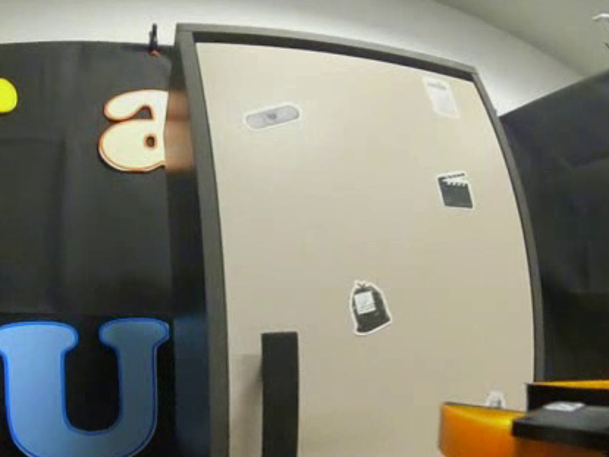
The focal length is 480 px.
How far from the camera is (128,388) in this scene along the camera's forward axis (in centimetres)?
70.7

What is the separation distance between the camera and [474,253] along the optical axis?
1.620ft

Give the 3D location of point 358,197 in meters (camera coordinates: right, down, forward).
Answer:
(0.054, -0.034, 0.456)

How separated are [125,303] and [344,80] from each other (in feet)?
1.820

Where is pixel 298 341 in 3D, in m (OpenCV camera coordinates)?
(-0.003, 0.106, 0.390)

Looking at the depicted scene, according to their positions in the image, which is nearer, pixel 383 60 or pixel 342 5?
pixel 383 60

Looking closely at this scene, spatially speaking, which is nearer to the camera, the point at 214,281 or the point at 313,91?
the point at 214,281

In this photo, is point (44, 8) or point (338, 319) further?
point (44, 8)

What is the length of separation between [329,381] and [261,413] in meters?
0.068

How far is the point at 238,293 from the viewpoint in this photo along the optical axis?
386 millimetres

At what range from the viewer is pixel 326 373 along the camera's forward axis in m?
0.391

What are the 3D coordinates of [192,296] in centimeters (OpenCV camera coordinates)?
(-11.2, 7.7, 45.8)

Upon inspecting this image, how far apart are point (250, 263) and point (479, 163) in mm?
324

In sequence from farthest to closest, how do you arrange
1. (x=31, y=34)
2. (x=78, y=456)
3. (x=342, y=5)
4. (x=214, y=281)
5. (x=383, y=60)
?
1. (x=342, y=5)
2. (x=31, y=34)
3. (x=78, y=456)
4. (x=383, y=60)
5. (x=214, y=281)

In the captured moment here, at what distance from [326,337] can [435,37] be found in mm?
1372

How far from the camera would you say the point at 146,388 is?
71.9 cm

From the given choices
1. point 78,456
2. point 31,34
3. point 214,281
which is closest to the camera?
point 214,281

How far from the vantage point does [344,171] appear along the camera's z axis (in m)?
0.460

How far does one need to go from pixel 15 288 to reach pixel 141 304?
8.96 inches

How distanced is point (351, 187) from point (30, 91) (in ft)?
2.432

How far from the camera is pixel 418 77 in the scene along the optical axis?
55.4 cm

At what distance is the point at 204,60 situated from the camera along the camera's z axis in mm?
457

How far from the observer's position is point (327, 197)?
0.444 meters
